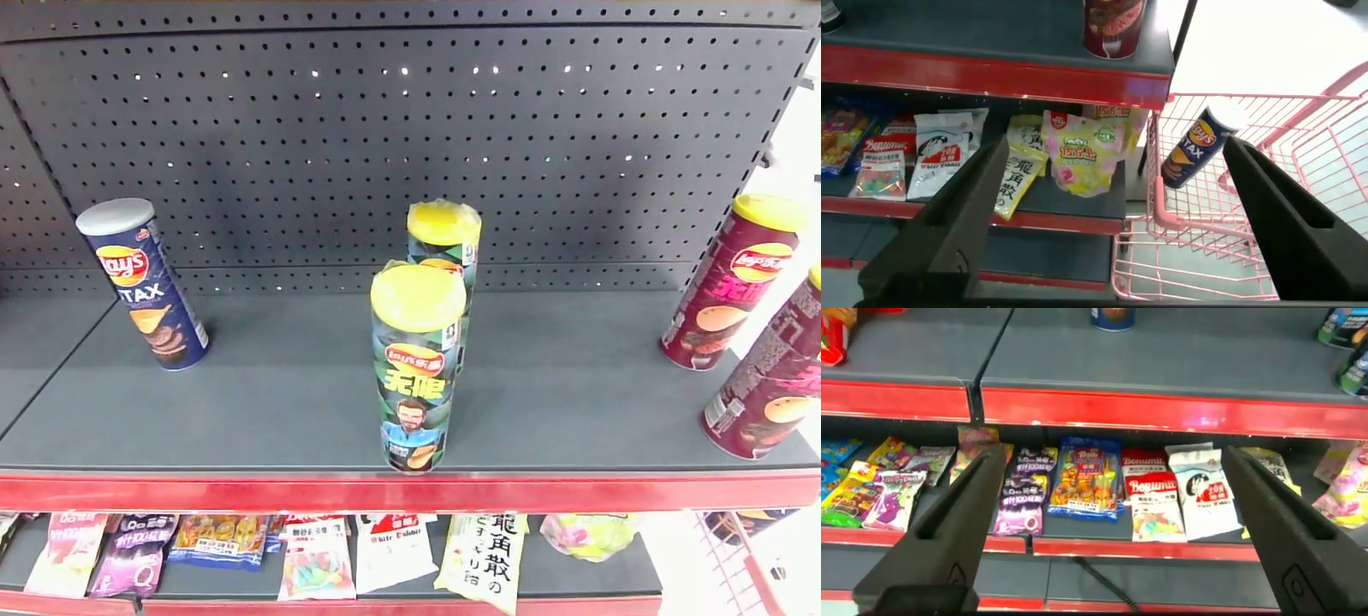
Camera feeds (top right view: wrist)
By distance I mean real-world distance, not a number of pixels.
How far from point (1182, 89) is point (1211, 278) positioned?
1.185 metres

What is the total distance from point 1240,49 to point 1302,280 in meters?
2.464

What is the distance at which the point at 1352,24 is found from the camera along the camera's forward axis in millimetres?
2419

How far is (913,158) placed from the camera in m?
0.678

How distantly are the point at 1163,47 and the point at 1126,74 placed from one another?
0.064 meters

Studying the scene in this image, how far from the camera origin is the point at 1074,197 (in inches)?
26.57

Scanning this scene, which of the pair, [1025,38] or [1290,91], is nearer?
[1025,38]

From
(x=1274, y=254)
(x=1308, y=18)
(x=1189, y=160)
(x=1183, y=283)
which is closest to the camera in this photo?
(x=1274, y=254)

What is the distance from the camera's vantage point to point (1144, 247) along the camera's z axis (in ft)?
3.728

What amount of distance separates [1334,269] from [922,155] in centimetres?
76.5

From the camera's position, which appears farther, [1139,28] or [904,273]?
[1139,28]

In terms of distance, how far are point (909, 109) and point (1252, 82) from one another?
6.631 feet

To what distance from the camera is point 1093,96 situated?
32.1 centimetres

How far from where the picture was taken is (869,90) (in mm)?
764

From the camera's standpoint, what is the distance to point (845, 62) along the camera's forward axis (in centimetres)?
31.5

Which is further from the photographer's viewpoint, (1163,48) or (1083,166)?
(1083,166)

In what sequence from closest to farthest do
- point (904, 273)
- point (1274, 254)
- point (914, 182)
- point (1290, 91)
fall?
point (904, 273)
point (1274, 254)
point (914, 182)
point (1290, 91)

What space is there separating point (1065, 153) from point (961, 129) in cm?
30.4

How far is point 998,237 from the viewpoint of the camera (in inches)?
39.48

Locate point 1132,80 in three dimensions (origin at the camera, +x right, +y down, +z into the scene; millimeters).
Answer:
(44, -85, 310)

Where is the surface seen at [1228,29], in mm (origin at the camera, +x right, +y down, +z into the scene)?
(1119, -1047, 2281)

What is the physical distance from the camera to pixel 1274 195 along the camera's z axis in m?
0.089

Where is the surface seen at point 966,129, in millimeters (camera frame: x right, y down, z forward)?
(-324, -69, 714)
